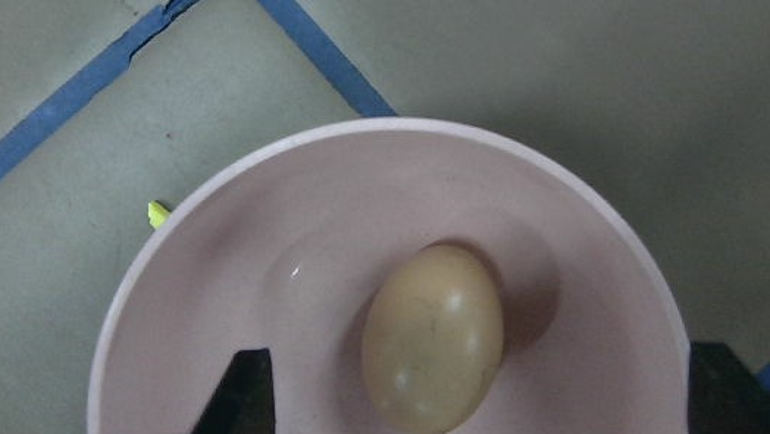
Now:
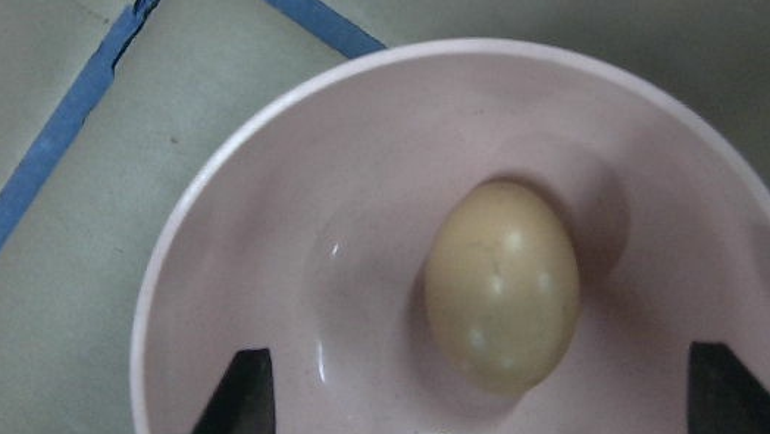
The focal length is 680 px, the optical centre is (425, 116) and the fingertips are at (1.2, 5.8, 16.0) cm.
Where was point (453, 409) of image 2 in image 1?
out of view
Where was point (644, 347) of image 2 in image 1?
[544, 420]
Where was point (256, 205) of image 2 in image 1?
[237, 218]
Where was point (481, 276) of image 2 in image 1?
[418, 328]
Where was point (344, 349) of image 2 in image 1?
[277, 362]
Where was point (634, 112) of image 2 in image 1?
[585, 217]
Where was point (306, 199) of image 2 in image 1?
[280, 220]
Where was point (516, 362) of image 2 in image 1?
[430, 411]
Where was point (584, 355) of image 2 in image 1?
[489, 415]
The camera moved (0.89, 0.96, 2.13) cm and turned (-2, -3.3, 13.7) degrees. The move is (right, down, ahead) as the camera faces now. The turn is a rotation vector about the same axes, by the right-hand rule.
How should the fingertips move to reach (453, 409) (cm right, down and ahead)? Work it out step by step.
In image 1: out of view, so can't triangulate
Estimated depth ≈ 21.0 cm
Right of the camera = (x - centre x) × depth / focal length = (453 - 425) × 21.0 / 680 = 0.9 cm
Down from the camera = (y - centre y) × depth / focal length = (409 - 116) × 21.0 / 680 = 9.0 cm
From the fingertips = (right, down, depth) - fingertips = (0.9, 9.0, 21.0) - (1.2, 5.8, 16.0) = (-0.3, 3.2, 5.0) cm
Would closing now pinch that exact spot? no
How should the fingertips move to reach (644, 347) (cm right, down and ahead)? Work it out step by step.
In image 1: (544, 420)
Lens distortion: small
With the camera's turn undone = (544, 420) rotated by (2, 3.3, -13.7) degrees = (649, 355)
Shift in y = 355 - 347 = 8 px, too small to triangulate
Estimated depth ≈ 19.2 cm
Right of the camera = (x - centre x) × depth / focal length = (644 - 425) × 19.2 / 680 = 6.2 cm
Down from the camera = (y - centre y) × depth / focal length = (347 - 116) × 19.2 / 680 = 6.5 cm
From the fingertips = (right, down, depth) - fingertips = (6.2, 6.5, 19.2) - (1.2, 5.8, 16.0) = (5.0, 0.7, 3.2) cm
Would closing now pinch that exact spot? no
